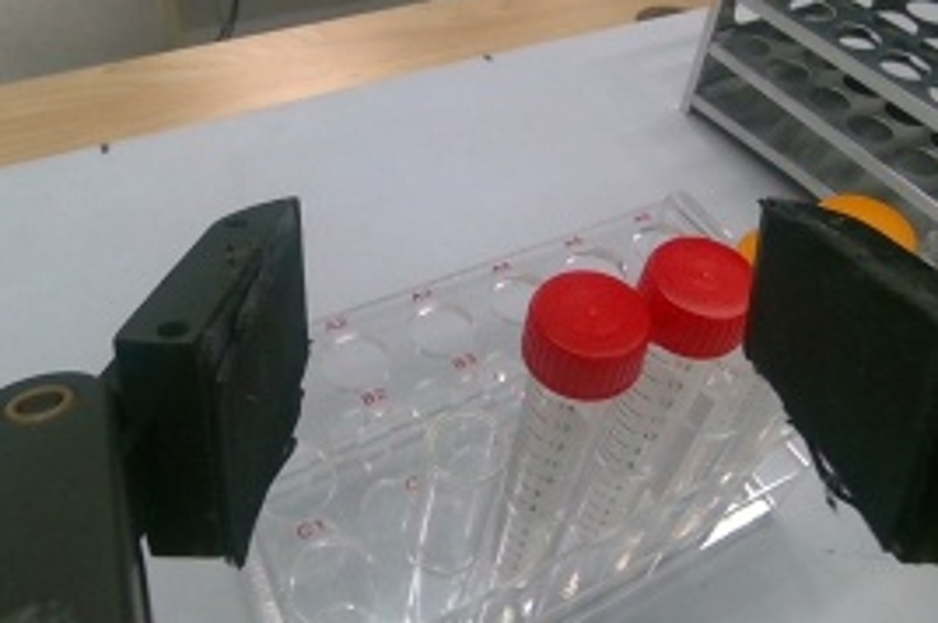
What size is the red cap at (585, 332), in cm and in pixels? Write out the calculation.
Physical span ≈ 2.2 cm
Endpoints: (569, 398), (600, 276)
Span in the image = √((600 - 569)² + (398 - 276)²) = 126 px
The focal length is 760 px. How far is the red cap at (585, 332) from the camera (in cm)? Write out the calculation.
Depth = focal length × physical span / span in the image = 760 × 2.2 / 126 = 13.3 cm
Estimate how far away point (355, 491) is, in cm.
16.4
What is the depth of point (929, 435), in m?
0.07
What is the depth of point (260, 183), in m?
0.33
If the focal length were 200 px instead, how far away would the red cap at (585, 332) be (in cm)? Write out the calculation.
Depth = focal length × physical span / span in the image = 200 × 2.2 / 126 = 3.5 cm
